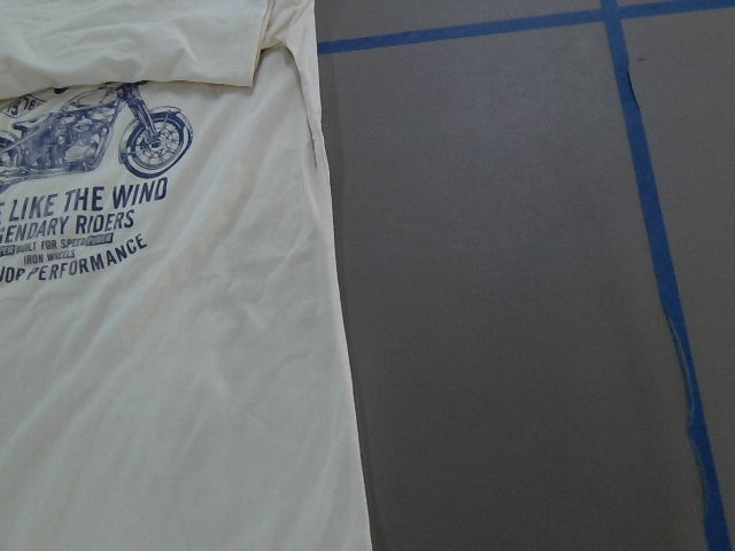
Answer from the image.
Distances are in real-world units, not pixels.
Judging from the image, how far is pixel x=708, y=191 from pixel x=590, y=348? Roughly is fine. Tell me briefly.
As the crow flies, pixel x=708, y=191 to pixel x=590, y=348 is 0.11 m.
I want to know how far pixel x=708, y=191 is from the camera. Roughly is fine. Use a full sentence.
In this image, the depth of pixel x=708, y=191 is roughly 0.29 m.
Please determine how far apart pixel x=203, y=364 and pixel x=501, y=418 are. Roughly is fine. Tell me briefly.
distance from pixel x=203, y=364 to pixel x=501, y=418 is roughly 0.16 m
What distance is pixel x=203, y=364 from the camera at? Roughly is fine. Tell me briefly.
In camera coordinates, pixel x=203, y=364 has a depth of 0.30 m.
